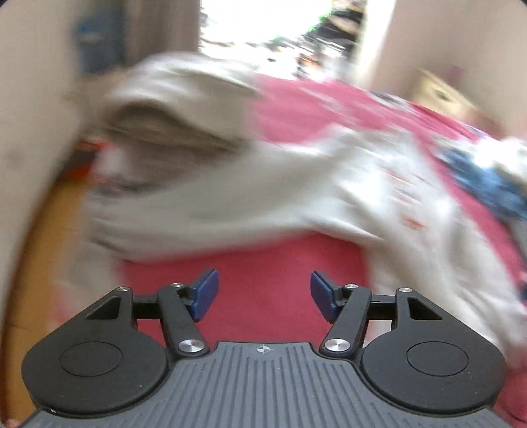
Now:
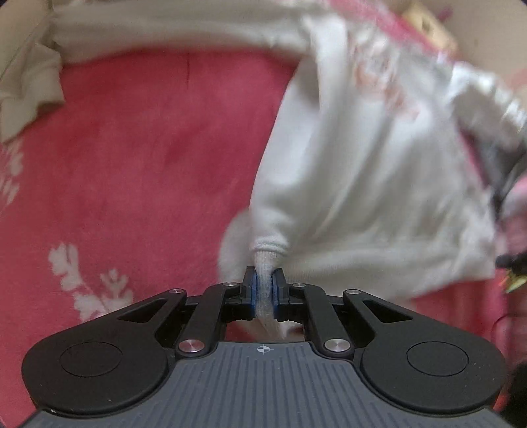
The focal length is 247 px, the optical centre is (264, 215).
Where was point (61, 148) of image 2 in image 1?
hidden
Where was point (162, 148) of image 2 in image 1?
hidden
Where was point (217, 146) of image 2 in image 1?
hidden
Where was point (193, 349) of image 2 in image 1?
on the gripper
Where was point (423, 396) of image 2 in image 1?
on the gripper
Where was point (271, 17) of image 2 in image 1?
[315, 184]
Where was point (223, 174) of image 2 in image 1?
hidden
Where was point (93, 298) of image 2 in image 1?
out of view
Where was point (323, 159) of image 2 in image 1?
hidden
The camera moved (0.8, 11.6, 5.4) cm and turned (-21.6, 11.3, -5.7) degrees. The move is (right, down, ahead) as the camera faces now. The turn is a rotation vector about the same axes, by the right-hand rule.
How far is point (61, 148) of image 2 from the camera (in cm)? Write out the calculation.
Same point in image 1: hidden, so can't triangulate
Depth by eye ≈ 14.1 cm
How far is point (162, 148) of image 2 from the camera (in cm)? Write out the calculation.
Same point in image 1: hidden, so can't triangulate
Depth by eye ≈ 17.2 cm
